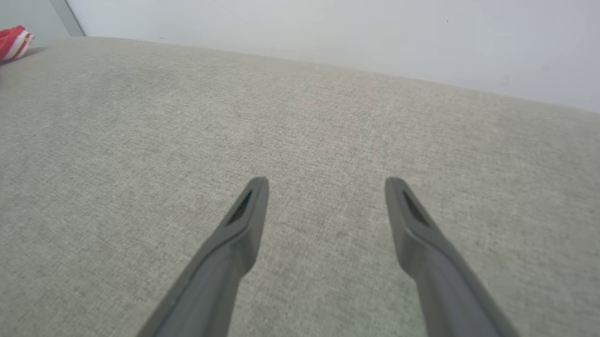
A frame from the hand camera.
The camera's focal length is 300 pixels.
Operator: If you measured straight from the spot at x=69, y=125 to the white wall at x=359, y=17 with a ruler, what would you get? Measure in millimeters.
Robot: 364
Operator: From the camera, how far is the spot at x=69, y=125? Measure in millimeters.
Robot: 233
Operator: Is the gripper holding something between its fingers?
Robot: No, there is nothing between the fingers.
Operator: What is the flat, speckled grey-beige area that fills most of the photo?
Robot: a carpet-like surface
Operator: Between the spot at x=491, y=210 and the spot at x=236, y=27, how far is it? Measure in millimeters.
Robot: 509
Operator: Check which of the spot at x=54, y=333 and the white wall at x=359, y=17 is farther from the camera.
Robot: white wall at x=359, y=17
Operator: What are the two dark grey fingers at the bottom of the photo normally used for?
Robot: gripping and picking things up
